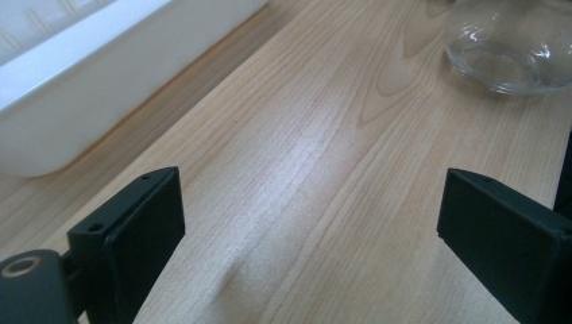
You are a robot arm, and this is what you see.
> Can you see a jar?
Yes.
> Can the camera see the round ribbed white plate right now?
No.
